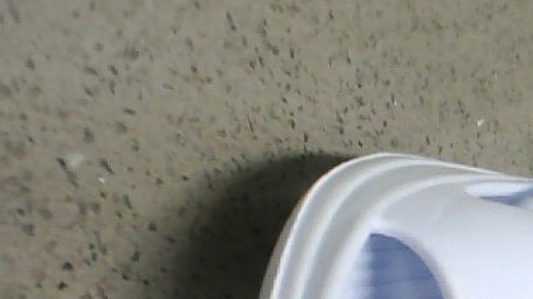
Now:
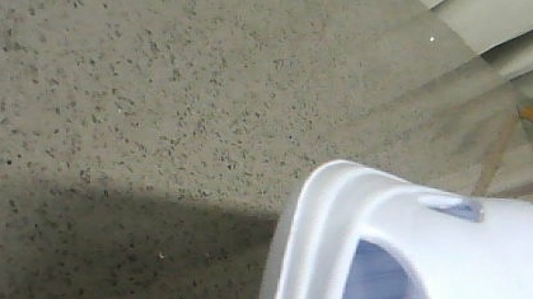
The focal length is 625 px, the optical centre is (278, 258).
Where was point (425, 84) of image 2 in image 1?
out of view
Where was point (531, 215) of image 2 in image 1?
moved
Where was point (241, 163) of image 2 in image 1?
out of view
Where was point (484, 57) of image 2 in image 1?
out of view
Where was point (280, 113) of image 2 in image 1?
out of view
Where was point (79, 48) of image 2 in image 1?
out of view
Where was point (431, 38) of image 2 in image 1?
out of view
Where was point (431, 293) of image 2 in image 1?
moved
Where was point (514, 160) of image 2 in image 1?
out of view
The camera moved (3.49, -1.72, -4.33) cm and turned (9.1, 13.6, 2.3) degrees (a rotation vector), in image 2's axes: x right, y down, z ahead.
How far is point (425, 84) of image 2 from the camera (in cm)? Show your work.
Match in image 1: out of view, so can't triangulate
Estimated depth ≈ 61.5 cm
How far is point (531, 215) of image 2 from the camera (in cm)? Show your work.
Match in image 1: it moved, so can't triangulate
Estimated depth ≈ 18.8 cm
